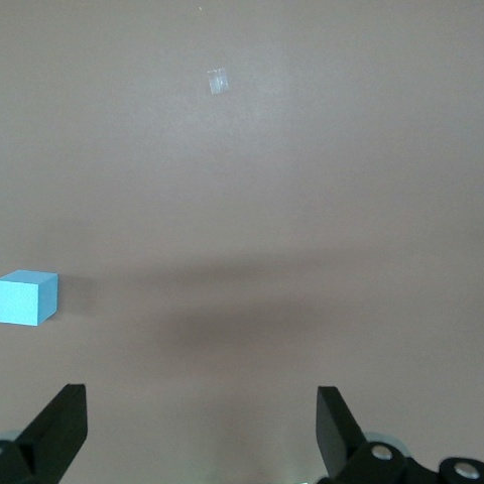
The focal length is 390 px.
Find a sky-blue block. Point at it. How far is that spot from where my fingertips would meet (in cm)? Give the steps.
Where the fingertips would meet: pixel (203, 394), depth ≈ 16.4 cm
Sky-blue block: pixel (24, 292), depth ≈ 53.7 cm
Ahead = object depth - fingertip depth = 53.7 - 16.4 = 37.3 cm
Right of the fingertips ≈ -27.1 cm
Down from the fingertips ≈ 0.2 cm
Straight-line distance = √(ahead² + right² + down²) = √(37.3² + (-27.1)² + 0.2²) = 46.1 cm
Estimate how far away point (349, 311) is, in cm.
59.1
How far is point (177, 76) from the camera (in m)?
0.53
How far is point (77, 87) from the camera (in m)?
0.53
